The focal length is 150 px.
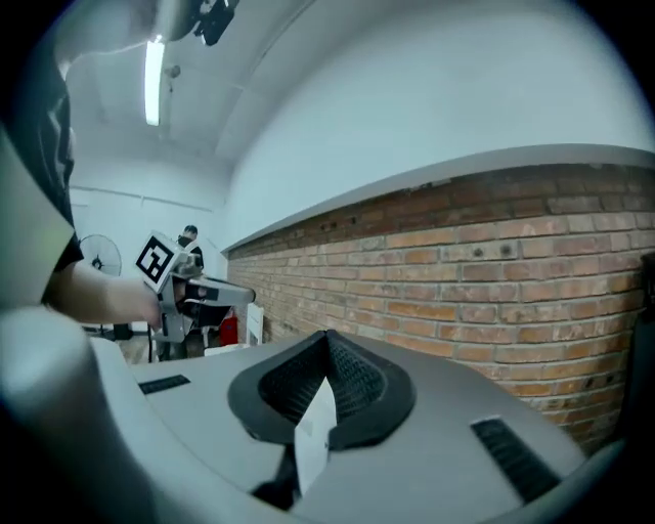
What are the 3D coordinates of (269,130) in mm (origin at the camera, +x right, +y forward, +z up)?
(-632, 1305, 1363)

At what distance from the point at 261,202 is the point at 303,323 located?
92.7 cm

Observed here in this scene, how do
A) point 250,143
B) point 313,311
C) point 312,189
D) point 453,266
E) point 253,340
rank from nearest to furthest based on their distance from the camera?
point 453,266 → point 312,189 → point 313,311 → point 253,340 → point 250,143

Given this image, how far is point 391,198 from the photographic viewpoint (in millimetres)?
542

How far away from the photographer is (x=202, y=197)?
2059 millimetres

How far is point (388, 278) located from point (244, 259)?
1.702 m

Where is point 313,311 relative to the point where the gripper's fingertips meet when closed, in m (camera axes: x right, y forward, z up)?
(-0.074, 0.667, -0.221)

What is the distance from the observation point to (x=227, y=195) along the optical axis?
2.327m

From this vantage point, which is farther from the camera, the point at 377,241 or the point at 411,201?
the point at 377,241

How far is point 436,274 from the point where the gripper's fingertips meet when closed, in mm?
458

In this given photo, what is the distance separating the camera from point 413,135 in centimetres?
35.7

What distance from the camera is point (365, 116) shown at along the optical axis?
0.484 metres

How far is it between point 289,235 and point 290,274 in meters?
0.264

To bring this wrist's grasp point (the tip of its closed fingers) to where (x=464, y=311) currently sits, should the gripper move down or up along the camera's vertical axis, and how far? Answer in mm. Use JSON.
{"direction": "down", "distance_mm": 99}

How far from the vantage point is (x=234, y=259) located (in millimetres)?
2052

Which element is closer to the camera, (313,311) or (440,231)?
(440,231)

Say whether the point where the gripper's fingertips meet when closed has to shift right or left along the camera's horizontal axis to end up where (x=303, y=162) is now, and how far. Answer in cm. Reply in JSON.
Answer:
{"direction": "left", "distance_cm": 13.2}

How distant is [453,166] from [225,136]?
291.0 centimetres

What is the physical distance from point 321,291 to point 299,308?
0.217 m

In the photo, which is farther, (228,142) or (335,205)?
(228,142)

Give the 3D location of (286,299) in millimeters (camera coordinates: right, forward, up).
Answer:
(-280, 967, -264)

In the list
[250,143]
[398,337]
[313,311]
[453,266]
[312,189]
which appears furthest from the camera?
[250,143]

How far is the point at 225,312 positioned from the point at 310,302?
62.3cm

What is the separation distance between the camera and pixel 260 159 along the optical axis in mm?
1321

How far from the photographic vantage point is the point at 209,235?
217.7 centimetres

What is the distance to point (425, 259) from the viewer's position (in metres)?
0.447

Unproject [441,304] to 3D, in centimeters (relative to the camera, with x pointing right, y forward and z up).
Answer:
(33.7, 39.6, -13.8)
